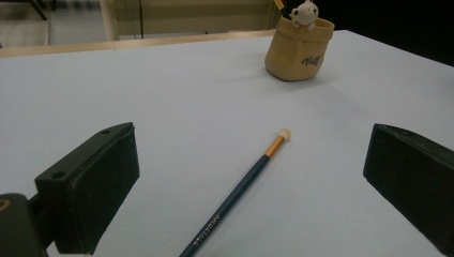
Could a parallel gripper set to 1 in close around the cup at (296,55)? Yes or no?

no

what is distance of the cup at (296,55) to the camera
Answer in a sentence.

The cup at (296,55) has a depth from the camera of 311 mm.

